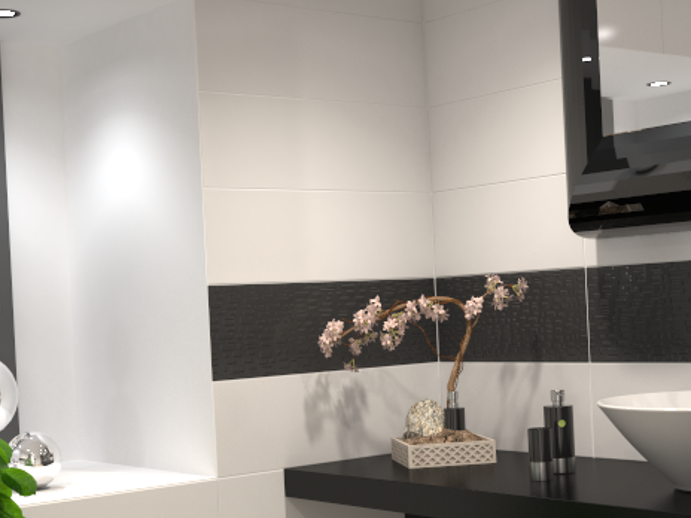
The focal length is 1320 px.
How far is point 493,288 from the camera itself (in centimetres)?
399

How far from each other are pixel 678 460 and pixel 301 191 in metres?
1.51

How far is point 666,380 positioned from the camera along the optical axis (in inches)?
144

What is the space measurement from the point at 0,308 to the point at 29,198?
39cm

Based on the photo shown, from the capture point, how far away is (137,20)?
4.08 m

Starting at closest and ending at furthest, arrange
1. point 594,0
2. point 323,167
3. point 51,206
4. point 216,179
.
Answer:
point 594,0
point 216,179
point 323,167
point 51,206

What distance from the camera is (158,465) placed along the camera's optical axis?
4.03 m

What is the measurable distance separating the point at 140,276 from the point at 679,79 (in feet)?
5.70

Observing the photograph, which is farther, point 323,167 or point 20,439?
point 323,167

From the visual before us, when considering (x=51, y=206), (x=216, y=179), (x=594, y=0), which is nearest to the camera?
(x=594, y=0)

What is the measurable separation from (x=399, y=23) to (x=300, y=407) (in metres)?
1.30

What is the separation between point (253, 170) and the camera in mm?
3931

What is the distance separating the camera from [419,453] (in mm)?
3815

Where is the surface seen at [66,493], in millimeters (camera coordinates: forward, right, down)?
(3584, -766, 644)

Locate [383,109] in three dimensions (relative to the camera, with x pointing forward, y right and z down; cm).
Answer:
(427, 12, -48)

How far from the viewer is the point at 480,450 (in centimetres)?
384

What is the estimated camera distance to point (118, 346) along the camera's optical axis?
421 centimetres

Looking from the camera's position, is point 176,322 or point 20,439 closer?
point 20,439

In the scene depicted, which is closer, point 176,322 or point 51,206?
point 176,322

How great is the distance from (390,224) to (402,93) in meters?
0.43

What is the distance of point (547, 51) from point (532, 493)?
143 cm

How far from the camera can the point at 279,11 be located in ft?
13.2

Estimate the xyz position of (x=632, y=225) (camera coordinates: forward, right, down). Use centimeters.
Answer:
(358, 77, -9)
